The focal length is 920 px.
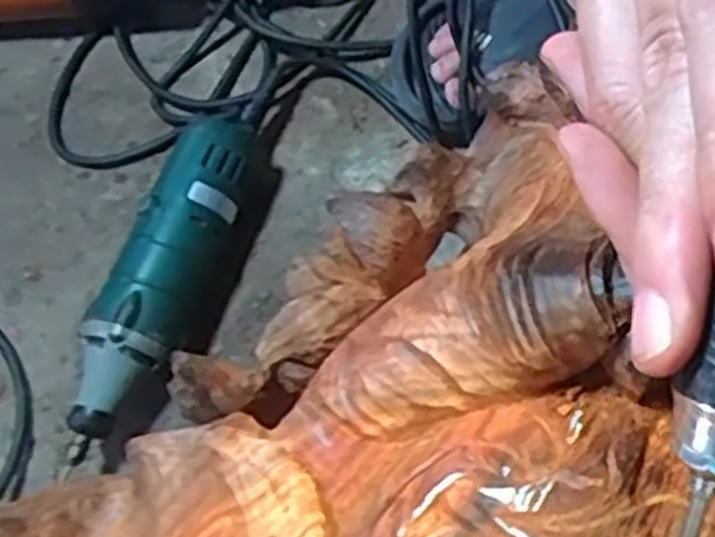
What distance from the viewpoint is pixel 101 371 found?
1.745 feet

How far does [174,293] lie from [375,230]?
0.993ft

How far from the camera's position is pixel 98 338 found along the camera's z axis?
531 millimetres

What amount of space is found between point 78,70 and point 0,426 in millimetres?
247

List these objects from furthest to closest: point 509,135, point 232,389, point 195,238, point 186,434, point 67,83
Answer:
point 67,83 → point 195,238 → point 509,135 → point 232,389 → point 186,434

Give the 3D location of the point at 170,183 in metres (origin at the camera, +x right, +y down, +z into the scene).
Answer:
(-0.110, -0.052, 0.565)

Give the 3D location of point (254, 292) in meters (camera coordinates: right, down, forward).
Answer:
(-0.062, 0.014, 0.583)

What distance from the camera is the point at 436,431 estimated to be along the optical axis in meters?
0.188

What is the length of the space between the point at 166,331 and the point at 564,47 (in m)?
0.394

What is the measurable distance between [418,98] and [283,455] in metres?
0.420

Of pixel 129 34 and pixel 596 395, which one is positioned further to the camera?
pixel 129 34

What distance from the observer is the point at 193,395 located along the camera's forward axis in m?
0.242

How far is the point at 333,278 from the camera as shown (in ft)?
0.884

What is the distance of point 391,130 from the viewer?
61.9cm

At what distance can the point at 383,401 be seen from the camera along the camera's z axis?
18.9 centimetres

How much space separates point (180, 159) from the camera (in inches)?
22.63

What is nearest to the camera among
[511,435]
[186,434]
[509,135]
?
[511,435]

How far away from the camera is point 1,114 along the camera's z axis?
669 mm

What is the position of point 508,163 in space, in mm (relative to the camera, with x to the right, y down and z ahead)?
(55, -38, 329)

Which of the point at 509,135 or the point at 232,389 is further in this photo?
the point at 509,135

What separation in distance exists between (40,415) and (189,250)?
5.23 inches

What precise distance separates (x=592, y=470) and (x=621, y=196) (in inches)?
2.00

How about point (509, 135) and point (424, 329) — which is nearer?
point (424, 329)
